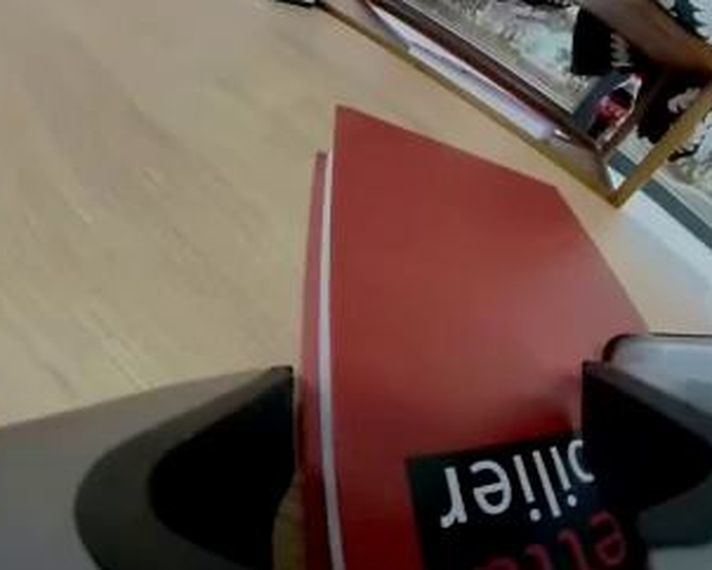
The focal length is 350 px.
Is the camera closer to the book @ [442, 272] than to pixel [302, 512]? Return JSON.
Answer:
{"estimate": false}
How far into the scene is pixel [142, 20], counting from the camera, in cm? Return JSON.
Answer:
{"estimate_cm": 21.8}
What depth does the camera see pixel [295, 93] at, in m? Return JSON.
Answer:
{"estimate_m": 0.233}
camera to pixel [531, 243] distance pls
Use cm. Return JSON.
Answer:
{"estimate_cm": 12.1}
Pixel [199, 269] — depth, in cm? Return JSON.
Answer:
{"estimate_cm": 13.3}
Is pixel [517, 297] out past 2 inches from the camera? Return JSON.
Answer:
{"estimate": true}
